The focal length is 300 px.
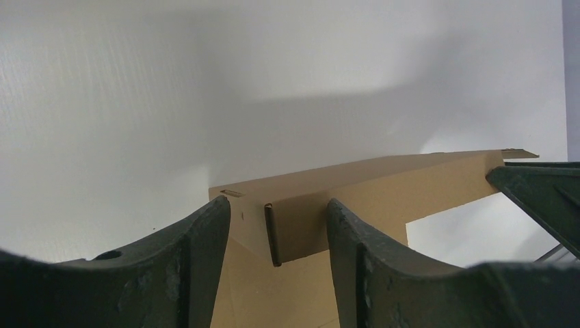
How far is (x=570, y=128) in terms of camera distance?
0.542 m

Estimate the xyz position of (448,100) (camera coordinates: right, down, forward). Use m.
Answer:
(0.208, -0.086, 0.383)

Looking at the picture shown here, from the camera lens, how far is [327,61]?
29.9 cm

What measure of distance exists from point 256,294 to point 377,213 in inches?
6.47

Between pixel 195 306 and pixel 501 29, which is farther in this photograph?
pixel 501 29

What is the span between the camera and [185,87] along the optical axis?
24.0 centimetres

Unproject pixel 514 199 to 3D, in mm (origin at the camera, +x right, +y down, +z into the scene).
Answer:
(152, 23, 197)

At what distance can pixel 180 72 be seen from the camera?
237 millimetres

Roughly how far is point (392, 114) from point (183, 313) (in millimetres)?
314

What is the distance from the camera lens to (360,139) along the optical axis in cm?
32.3

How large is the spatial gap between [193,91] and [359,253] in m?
0.207

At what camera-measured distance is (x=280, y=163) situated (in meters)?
0.281

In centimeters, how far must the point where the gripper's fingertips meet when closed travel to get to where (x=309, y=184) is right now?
3.7

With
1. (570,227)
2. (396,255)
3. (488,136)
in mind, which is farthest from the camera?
(488,136)

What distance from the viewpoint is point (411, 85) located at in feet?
1.157

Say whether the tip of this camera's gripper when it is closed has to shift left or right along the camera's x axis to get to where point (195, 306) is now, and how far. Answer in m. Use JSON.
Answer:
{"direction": "left", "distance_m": 0.024}

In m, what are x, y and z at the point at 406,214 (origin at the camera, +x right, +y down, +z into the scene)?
(0.068, 0.028, 0.170)

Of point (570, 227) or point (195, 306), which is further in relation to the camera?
point (570, 227)

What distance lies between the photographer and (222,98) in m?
0.253

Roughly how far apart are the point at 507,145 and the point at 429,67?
0.206 meters

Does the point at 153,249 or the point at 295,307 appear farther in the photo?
the point at 295,307

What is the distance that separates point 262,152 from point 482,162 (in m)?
0.174

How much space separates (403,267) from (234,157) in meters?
0.213

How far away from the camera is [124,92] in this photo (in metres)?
0.220

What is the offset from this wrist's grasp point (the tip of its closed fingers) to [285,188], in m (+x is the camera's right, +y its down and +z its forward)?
(0.004, -0.004, 0.028)

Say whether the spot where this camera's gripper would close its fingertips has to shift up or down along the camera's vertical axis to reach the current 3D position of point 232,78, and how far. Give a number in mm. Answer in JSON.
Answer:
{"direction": "up", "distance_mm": 94}

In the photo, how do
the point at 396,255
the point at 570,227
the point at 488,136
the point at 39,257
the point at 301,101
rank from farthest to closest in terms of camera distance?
the point at 488,136
the point at 301,101
the point at 39,257
the point at 570,227
the point at 396,255
